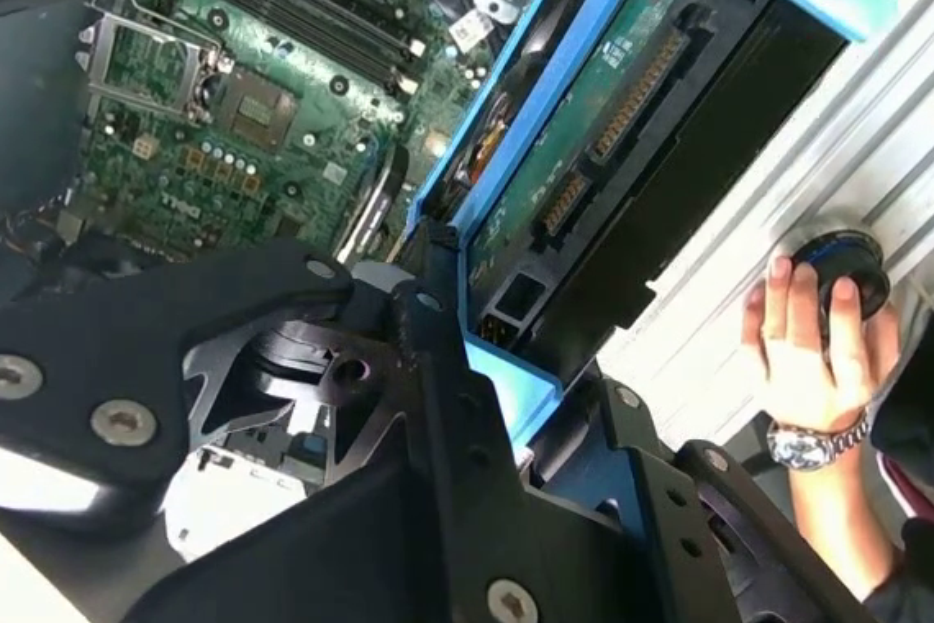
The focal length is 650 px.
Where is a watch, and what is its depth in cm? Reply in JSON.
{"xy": [800, 450], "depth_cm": 51.3}
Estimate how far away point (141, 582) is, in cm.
6.2
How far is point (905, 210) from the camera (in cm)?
44.0
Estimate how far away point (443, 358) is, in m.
0.10
